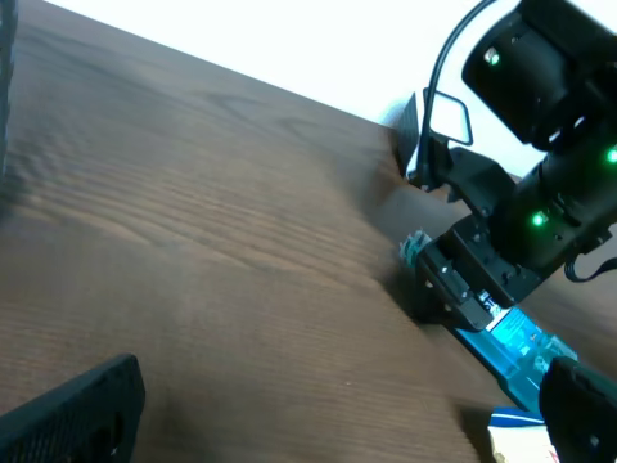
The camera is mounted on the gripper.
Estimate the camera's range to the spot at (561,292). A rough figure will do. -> The depth is 458 mm.
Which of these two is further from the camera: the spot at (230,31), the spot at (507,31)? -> I think the spot at (230,31).
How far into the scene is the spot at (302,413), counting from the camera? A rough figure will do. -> Estimated at 251 mm.
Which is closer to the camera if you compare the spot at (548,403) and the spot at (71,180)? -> Looks like the spot at (548,403).
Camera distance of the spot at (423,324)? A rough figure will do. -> It's roughly 342 mm from the lens.
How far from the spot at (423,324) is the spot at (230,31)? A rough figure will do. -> roughly 434 mm
